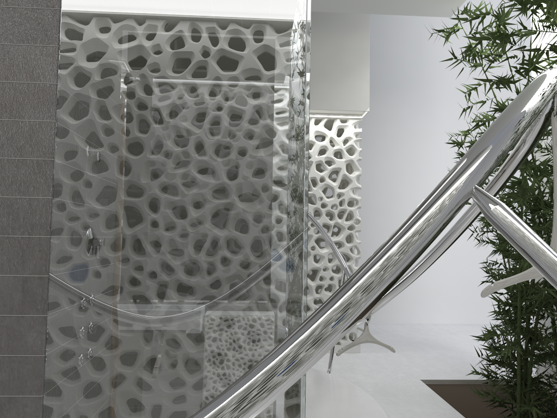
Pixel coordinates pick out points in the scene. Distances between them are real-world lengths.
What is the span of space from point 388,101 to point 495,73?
2116 millimetres

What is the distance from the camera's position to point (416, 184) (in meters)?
8.83

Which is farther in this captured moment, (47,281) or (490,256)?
(490,256)

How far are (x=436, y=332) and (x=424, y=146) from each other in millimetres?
3315

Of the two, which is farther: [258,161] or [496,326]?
[496,326]

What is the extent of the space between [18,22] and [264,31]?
859mm

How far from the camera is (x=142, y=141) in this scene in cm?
169

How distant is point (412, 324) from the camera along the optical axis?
8.54 metres

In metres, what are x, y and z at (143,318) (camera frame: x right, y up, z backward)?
(-0.46, -0.37, -1.65)

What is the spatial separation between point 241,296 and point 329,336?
0.97 m

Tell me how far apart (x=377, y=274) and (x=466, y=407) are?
4.39 m

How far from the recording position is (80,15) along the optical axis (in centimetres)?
170

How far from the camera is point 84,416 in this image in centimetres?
162

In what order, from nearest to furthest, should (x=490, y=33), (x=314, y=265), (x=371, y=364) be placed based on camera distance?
(x=490, y=33) < (x=371, y=364) < (x=314, y=265)

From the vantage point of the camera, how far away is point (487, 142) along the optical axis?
897mm

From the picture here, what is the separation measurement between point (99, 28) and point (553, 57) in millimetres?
3689

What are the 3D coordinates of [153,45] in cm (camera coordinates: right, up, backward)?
(-44, 58, -171)

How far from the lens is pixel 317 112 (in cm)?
643

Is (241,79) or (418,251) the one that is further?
(241,79)

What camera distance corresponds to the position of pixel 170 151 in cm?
169

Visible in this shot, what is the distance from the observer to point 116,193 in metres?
1.67

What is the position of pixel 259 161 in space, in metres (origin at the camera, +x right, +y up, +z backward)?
(-0.07, 0.17, -1.71)

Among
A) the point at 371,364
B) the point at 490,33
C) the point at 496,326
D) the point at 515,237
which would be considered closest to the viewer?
the point at 515,237
